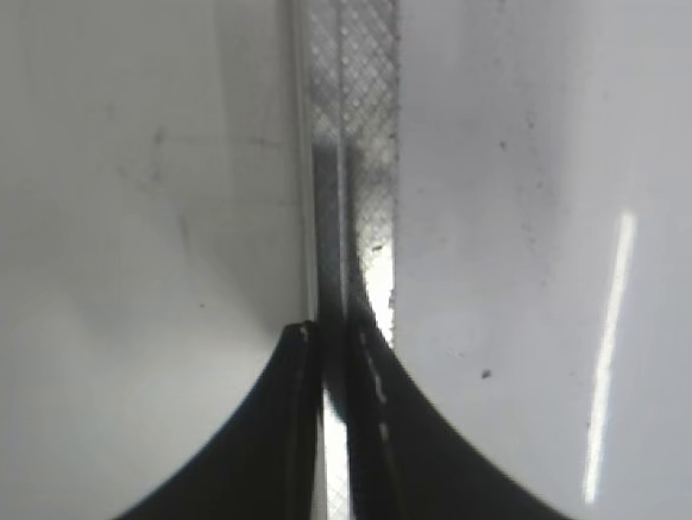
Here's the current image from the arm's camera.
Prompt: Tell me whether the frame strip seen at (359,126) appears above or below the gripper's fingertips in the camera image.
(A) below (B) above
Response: B

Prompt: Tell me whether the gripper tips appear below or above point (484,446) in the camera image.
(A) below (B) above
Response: B

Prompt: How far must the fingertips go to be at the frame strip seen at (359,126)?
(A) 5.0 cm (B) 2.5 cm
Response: A

